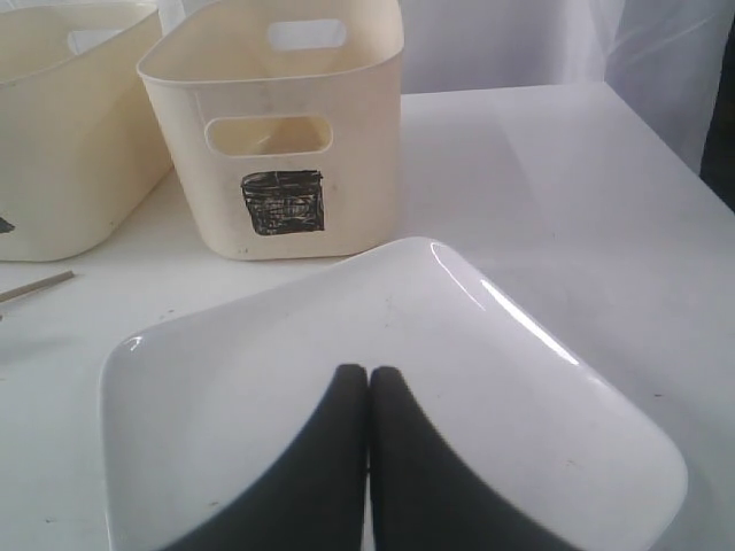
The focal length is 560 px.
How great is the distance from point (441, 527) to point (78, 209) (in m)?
0.42

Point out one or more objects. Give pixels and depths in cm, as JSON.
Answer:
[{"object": "square bin", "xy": [281, 201], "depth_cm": 37.8}, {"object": "large white plate", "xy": [482, 396], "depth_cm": 31.2}]

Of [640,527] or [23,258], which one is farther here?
[23,258]

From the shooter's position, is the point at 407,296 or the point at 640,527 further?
the point at 407,296

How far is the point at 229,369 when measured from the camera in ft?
1.11

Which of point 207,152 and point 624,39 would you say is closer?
point 207,152

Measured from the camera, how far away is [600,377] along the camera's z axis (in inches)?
11.72

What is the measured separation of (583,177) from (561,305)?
0.18 m

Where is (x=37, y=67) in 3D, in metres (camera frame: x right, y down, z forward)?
(-0.290, -0.163, 0.505)

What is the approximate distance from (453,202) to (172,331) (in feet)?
0.83

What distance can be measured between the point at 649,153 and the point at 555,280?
229mm

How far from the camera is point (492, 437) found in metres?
0.29

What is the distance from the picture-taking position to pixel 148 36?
456 millimetres

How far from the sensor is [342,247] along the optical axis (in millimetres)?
416

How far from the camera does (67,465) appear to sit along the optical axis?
0.29m

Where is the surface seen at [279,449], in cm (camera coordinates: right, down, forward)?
(-4.4, 10.2, 29.2)

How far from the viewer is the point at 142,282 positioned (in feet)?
1.36

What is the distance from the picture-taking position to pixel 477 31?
70.2 cm
